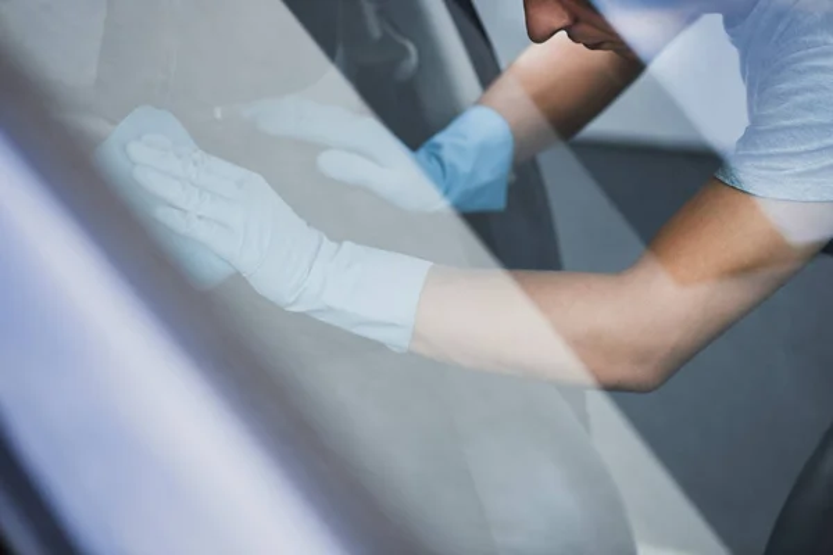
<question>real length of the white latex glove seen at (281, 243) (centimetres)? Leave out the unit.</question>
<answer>27.2</answer>
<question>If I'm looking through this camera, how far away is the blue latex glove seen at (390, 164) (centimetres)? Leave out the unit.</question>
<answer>135.6</answer>
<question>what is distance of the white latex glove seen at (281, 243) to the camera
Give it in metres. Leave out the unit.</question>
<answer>1.247</answer>
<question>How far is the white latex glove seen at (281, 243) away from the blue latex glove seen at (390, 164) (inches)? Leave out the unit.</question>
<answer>6.3</answer>
